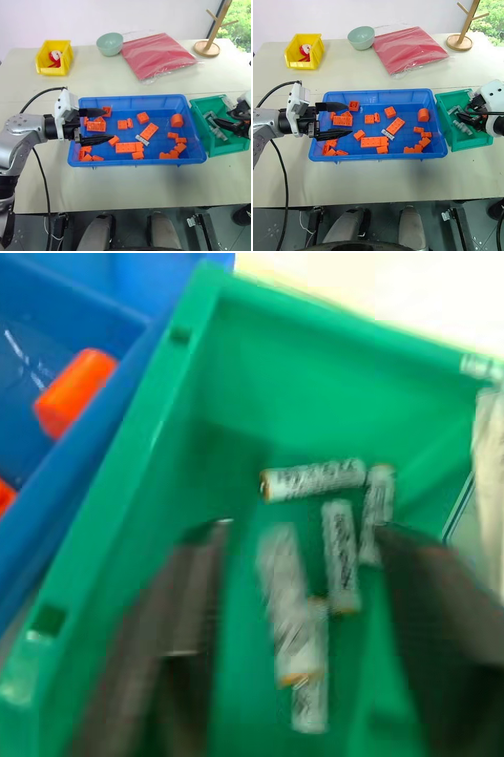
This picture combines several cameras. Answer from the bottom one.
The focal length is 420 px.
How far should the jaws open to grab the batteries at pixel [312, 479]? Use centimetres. 1.4 cm
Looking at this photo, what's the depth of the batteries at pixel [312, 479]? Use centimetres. 18.8 cm
